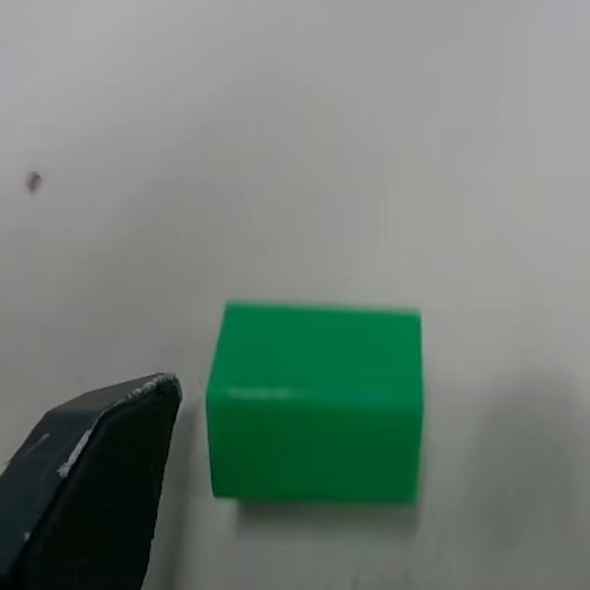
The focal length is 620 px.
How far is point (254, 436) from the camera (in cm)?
8.4
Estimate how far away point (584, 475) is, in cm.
10.3
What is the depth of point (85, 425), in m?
0.071
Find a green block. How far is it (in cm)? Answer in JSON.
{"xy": [317, 386], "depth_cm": 8.3}
